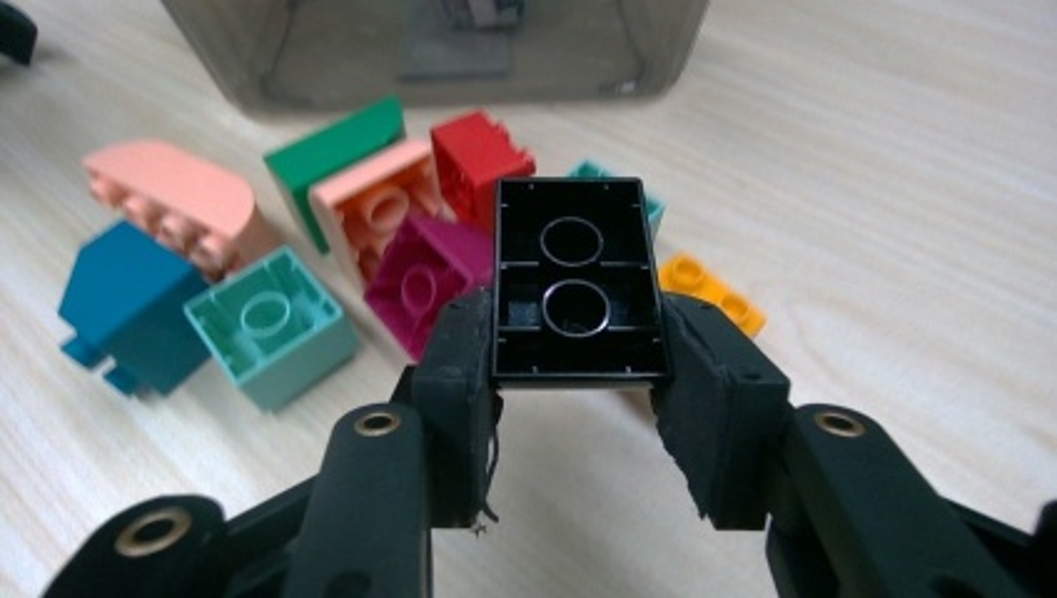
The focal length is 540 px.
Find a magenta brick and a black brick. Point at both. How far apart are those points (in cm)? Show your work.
Magenta brick: pixel (425, 285), depth: about 15.7 cm
Black brick: pixel (574, 275), depth: about 9.7 cm
Gap across the image: about 3.8 cm
Depth gap = 15.7 - 9.7 = 6.0 cm
Total distance = sqrt(gap across the image^2 + depth gap^2) = sqrt(3.8^2 + 6.0^2) = 7.1 cm
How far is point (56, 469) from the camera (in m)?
0.143
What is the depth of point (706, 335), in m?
0.081
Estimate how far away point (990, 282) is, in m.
0.180
